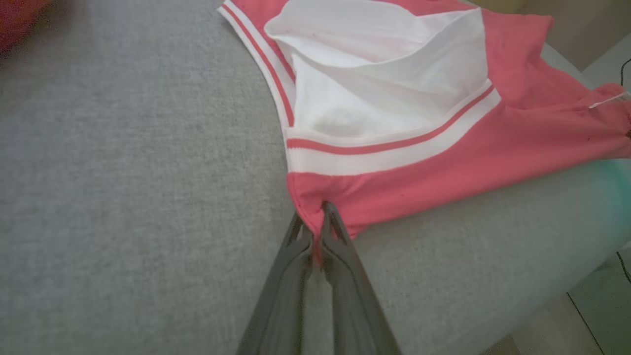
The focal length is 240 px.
I'd like the distance from the camera to the spot at (390, 57).
Answer:
15.1 centimetres.
Could you estimate how far the spot at (269, 197) is from the camera?
Answer:
I'd say 10.7 centimetres.
Camera distance of the garment at (395, 192)?
Answer:
The garment at (395, 192) sits about 12.7 centimetres away.
The spot at (303, 120) and the spot at (92, 241): which one is nearer to the camera?
Answer:
The spot at (92, 241) is closest.
How much distance separates the camera from the spot at (238, 68)?
Answer:
Somewhere near 12.9 centimetres.
